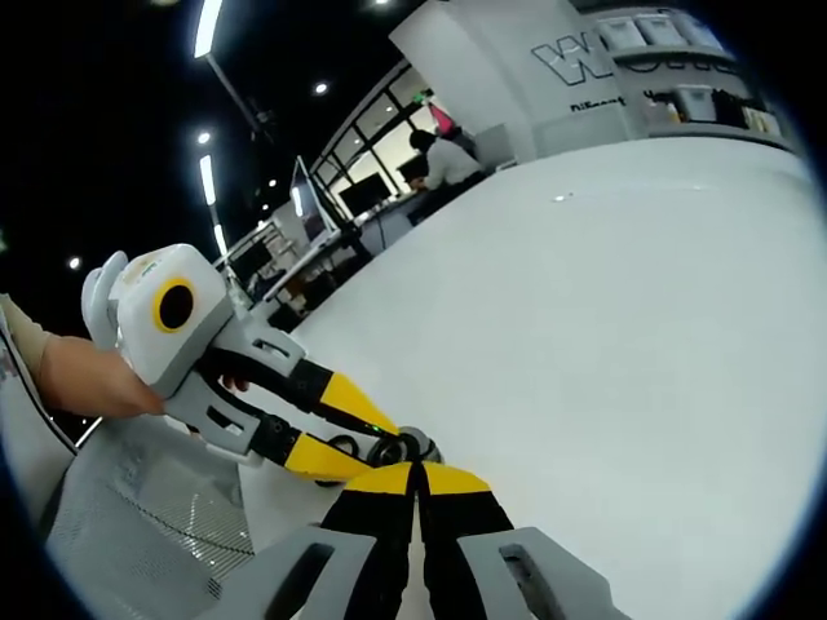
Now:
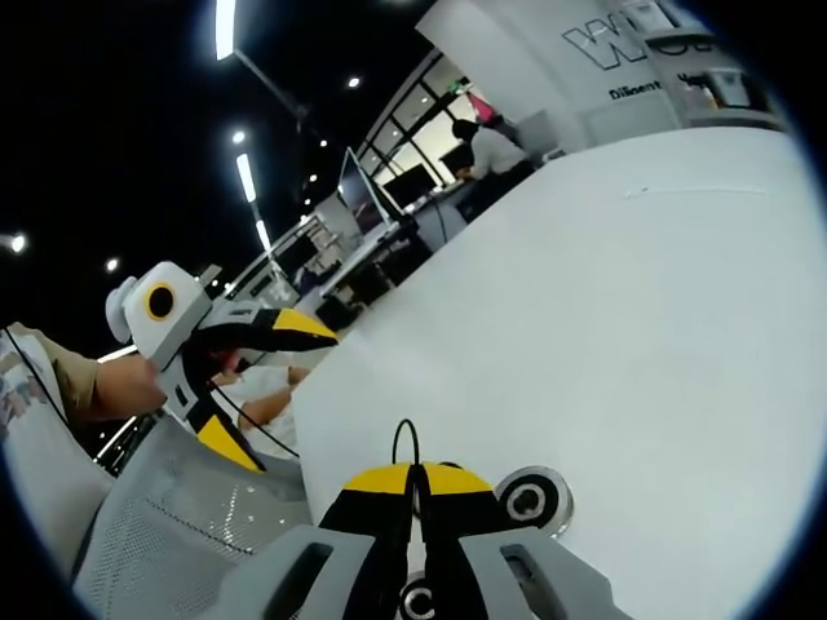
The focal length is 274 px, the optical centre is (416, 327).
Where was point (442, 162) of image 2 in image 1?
[399, 171]
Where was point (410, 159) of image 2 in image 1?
[368, 168]
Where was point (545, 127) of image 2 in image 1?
[503, 140]
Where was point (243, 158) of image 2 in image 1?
[206, 160]
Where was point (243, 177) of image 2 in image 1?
[205, 180]
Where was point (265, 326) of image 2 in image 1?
moved
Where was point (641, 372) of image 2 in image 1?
[530, 351]
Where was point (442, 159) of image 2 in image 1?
[399, 169]
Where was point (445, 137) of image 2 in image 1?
[403, 147]
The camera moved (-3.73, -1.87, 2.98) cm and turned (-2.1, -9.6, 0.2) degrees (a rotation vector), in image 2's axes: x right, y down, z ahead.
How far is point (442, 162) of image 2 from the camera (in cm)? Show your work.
In image 1: (399, 171)
Lens distortion: too large to triangulate
Depth ≈ 315.3 cm
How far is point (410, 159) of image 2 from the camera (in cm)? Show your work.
In image 1: (368, 168)
Lens distortion: too large to triangulate
Depth ≈ 367.5 cm
